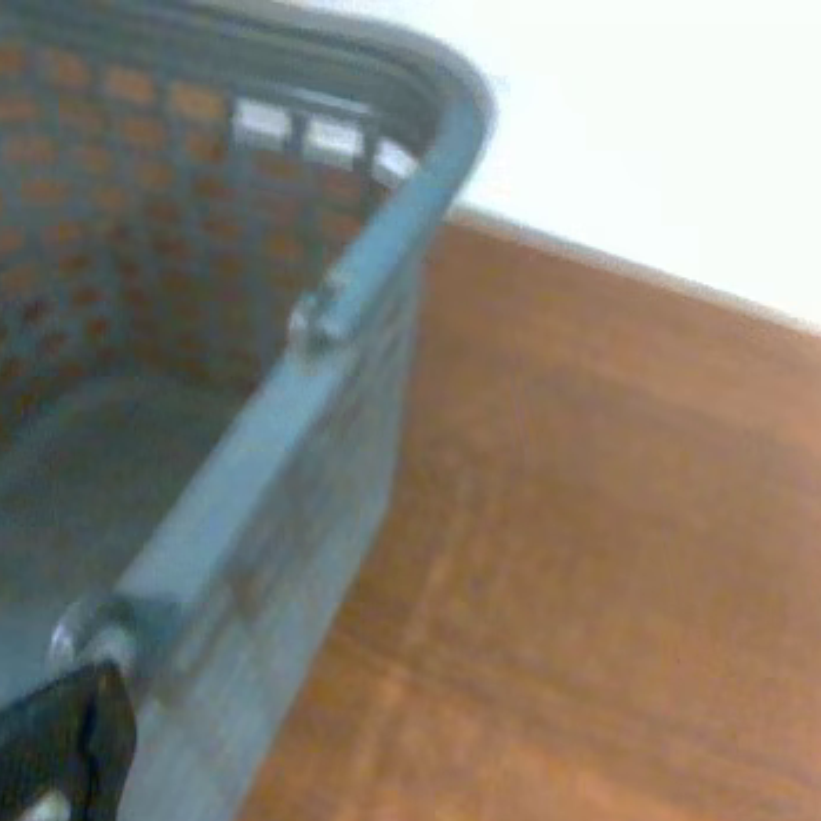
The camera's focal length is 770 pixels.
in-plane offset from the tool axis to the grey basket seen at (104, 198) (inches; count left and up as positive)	(8.9, 0.0)
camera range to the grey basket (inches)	16.5
